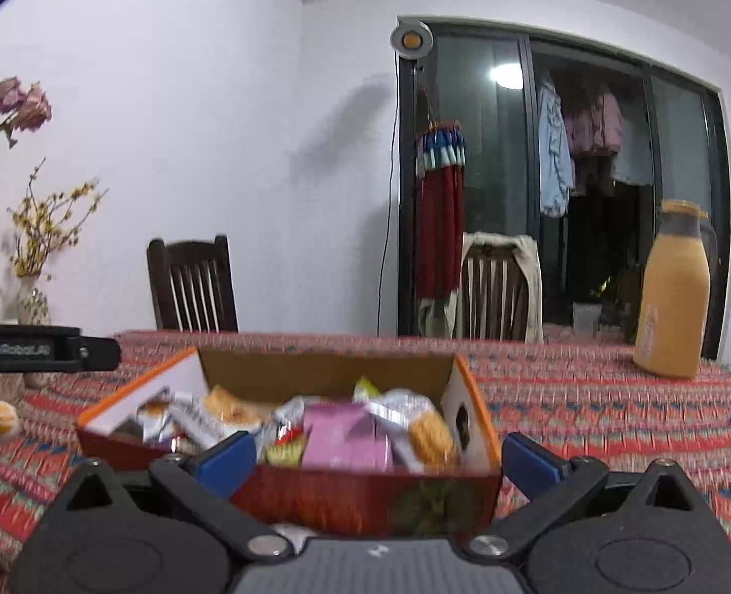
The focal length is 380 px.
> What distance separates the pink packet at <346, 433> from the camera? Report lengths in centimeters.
25.2 centimeters
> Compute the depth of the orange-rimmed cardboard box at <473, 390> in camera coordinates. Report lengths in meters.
0.306 meters
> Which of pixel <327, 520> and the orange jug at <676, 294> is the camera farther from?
the orange jug at <676, 294>
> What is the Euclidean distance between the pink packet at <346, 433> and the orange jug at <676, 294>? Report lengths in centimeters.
59.1 centimeters
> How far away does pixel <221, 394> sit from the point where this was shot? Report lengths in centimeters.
32.3 centimeters
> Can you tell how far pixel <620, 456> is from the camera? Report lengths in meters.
0.288 meters
